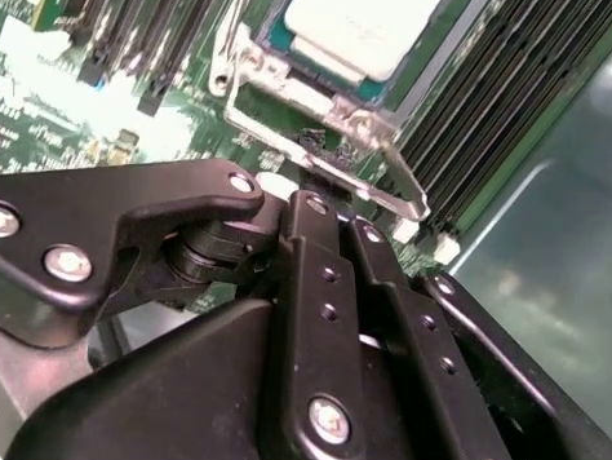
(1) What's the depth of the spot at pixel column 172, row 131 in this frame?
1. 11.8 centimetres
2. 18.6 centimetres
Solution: 2
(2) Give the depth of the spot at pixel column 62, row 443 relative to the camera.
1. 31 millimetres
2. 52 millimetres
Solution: 2
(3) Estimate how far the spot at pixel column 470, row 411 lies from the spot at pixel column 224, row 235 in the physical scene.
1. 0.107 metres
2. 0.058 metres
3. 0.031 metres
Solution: 2
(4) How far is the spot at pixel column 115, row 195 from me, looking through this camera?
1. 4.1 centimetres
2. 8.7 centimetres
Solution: 2
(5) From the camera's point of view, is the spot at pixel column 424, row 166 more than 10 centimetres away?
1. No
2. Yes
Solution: 2
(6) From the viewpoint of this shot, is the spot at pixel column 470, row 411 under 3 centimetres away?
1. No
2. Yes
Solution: 1
